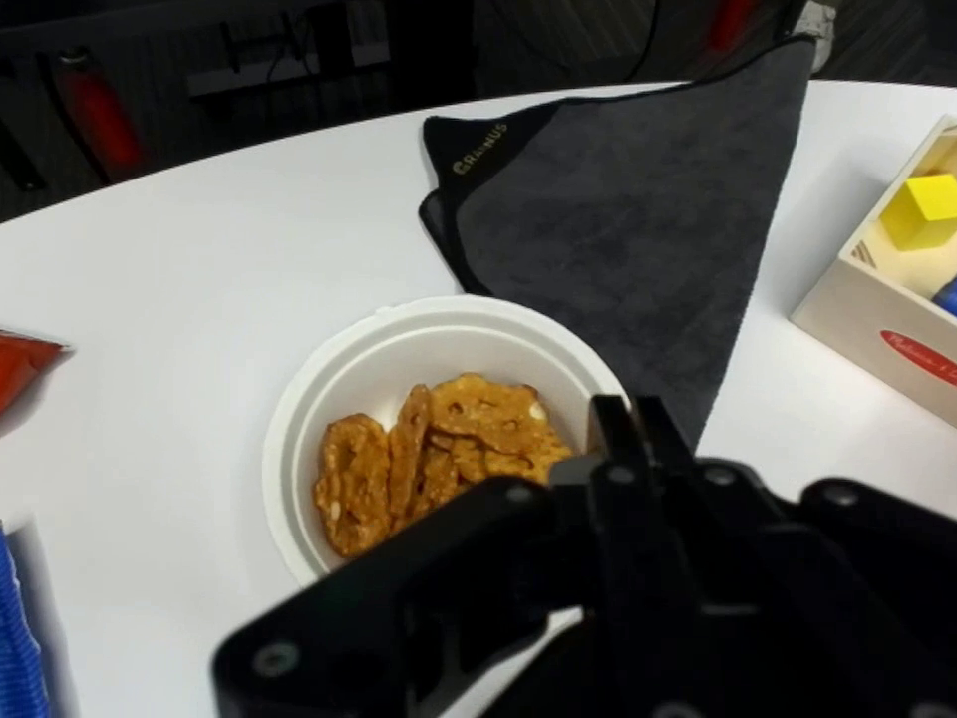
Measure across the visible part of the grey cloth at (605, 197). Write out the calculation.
Physical span ≈ 20.8 cm
Edges: (424, 144), (763, 244)
Span in the image = √((763 − 424)² + (244 − 144)²) = 353 px
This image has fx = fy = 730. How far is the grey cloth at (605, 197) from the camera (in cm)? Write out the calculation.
Depth = focal length × physical span / span in the image = 730 × 20.8 / 353 = 43.0 cm
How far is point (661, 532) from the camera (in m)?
0.104
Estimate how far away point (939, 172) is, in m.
0.422
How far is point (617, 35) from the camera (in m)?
1.632
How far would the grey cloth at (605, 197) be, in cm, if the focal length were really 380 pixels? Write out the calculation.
Depth = focal length × physical span / span in the image = 380 × 20.8 / 353 = 22.4 cm
